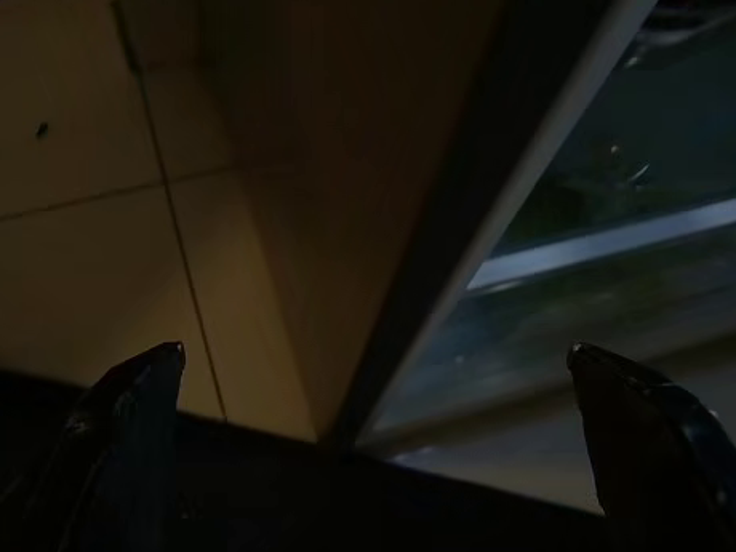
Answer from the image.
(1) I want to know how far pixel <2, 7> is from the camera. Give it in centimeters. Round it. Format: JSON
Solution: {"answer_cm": 85}
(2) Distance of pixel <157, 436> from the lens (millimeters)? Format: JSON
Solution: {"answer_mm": 93}
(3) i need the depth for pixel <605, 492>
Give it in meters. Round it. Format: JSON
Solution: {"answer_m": 0.10}
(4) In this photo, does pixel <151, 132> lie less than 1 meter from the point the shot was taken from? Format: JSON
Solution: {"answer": true}
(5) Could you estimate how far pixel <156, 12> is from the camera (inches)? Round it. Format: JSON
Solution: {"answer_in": 30}
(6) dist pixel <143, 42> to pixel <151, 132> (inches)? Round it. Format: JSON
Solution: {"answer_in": 4}
